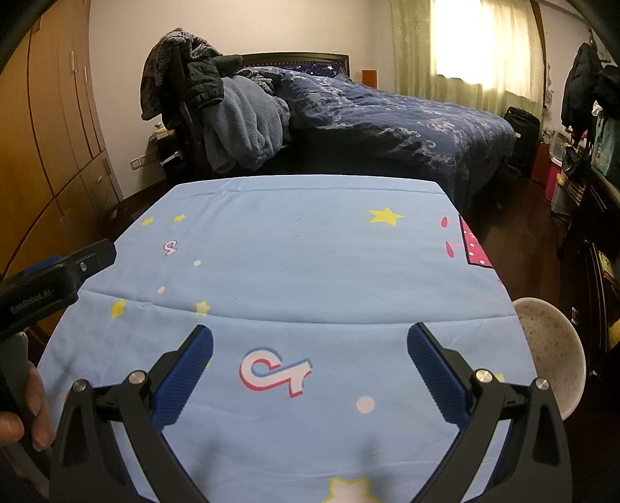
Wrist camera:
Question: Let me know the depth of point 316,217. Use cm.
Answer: Roughly 32.7cm.

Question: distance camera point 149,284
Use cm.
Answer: Roughly 24.3cm.

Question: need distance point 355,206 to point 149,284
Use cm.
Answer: Roughly 29.8cm.

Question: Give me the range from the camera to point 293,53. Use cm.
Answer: Roughly 191.0cm.

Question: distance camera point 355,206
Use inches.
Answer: Roughly 13.6in.

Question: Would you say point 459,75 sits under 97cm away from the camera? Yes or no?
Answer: No.

